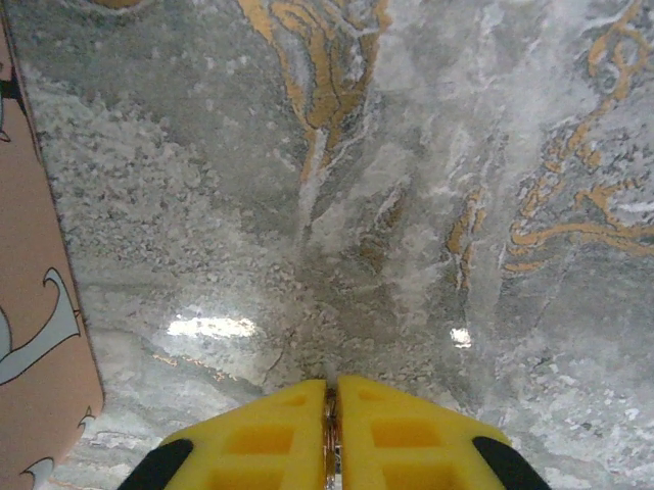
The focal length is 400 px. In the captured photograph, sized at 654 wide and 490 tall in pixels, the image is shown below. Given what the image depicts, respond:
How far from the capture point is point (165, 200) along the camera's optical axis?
0.266 feet

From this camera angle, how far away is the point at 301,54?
2.75 inches

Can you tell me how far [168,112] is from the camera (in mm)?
75

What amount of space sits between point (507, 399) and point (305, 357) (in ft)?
0.159

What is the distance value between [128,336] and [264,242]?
4.2 cm

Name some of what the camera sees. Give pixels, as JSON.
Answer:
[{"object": "key", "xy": [330, 429]}]

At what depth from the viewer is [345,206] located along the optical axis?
79 mm

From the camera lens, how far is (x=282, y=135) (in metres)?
0.075

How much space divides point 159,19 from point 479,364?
0.095m

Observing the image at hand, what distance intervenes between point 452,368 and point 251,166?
0.063m

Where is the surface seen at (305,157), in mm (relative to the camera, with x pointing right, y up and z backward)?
(-4, 17, -76)

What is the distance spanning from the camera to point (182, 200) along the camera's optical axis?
8.1 cm

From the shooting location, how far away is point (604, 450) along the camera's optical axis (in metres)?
0.097

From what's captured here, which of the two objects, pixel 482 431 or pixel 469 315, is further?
pixel 469 315

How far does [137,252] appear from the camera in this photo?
0.086m

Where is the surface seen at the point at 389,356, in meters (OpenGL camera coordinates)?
(0.014, -0.025, -0.091)

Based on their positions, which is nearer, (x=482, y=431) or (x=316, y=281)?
(x=482, y=431)
